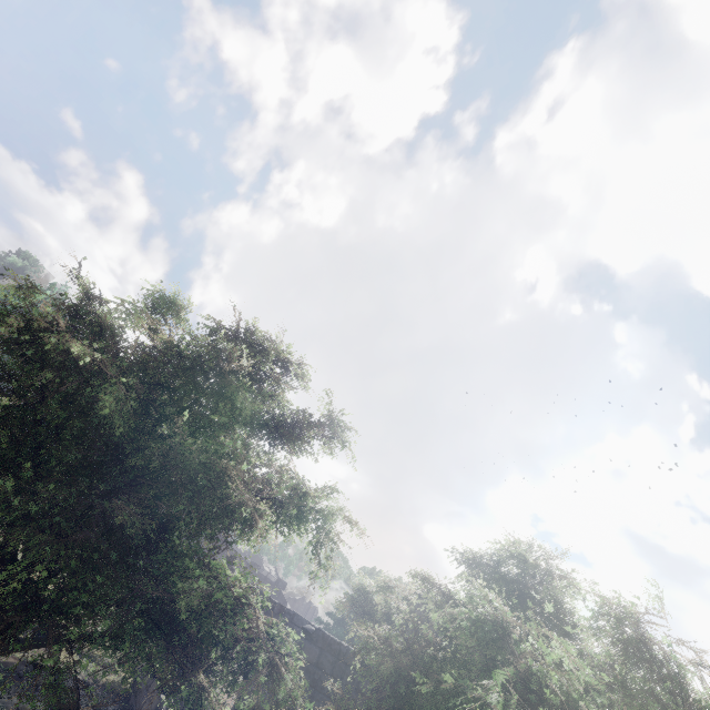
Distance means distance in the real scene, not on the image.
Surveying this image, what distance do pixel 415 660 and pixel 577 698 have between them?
13.2ft

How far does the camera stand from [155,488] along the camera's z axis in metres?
5.10

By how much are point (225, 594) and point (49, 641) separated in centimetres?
236

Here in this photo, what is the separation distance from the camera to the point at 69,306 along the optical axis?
6.66 metres

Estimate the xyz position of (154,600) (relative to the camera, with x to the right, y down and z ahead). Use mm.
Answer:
(-2653, 3255, 4703)

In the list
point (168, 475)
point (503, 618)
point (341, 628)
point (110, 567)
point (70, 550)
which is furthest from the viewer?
point (341, 628)

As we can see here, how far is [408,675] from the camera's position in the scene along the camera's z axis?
598 cm

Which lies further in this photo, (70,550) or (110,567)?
(110,567)

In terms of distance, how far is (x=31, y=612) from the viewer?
4.29 m

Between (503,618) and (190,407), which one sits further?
(190,407)

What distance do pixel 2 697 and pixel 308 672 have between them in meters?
7.17

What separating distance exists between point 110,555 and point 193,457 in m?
1.85

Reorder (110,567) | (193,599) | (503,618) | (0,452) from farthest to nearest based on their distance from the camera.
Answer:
(0,452)
(110,567)
(193,599)
(503,618)

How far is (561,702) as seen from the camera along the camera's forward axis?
2.77 meters

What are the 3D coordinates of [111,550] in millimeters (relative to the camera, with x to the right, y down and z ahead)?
(-3312, 2663, 4828)

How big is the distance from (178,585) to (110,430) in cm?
269

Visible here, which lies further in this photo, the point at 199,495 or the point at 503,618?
the point at 199,495

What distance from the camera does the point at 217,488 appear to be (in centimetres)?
507

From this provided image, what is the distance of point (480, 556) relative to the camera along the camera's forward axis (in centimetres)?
826

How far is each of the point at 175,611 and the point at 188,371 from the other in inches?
154

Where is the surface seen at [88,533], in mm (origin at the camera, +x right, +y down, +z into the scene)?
(-3294, 2198, 4383)

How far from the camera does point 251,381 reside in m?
7.30

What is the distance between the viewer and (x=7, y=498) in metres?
4.96
